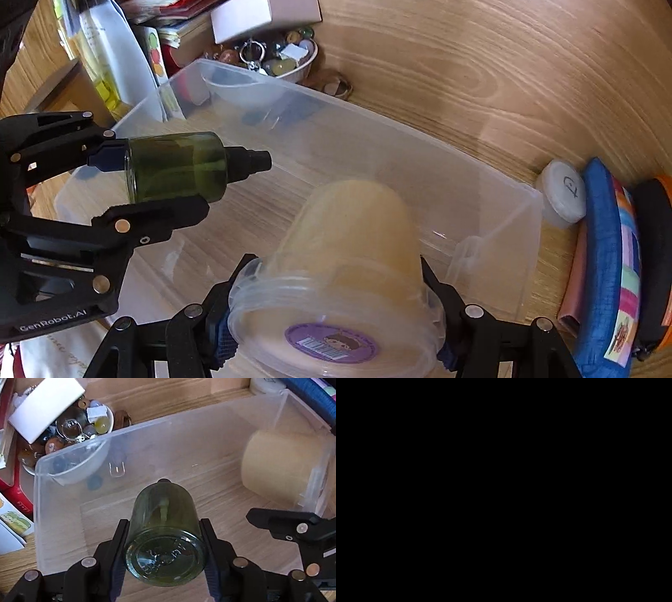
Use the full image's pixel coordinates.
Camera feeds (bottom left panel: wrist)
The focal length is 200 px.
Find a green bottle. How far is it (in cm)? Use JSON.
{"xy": [164, 524], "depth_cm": 8.2}
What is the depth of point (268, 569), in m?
0.146
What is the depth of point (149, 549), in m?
0.082
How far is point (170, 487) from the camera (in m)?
0.119
